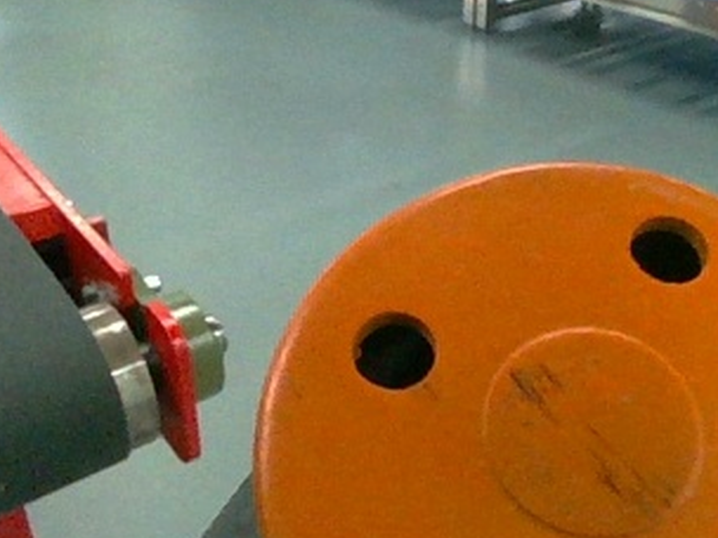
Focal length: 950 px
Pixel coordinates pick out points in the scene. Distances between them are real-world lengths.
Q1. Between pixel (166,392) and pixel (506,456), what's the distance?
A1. approximately 46.8 cm

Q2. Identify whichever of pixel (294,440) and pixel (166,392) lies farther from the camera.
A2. pixel (166,392)

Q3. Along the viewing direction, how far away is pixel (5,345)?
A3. approximately 48.9 cm

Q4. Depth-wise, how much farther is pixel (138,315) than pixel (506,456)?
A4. approximately 47.1 cm

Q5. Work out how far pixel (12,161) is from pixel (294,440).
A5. approximately 65.5 cm

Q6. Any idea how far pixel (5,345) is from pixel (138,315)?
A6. approximately 7.3 cm

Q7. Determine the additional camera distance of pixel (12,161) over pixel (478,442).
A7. approximately 60.7 cm

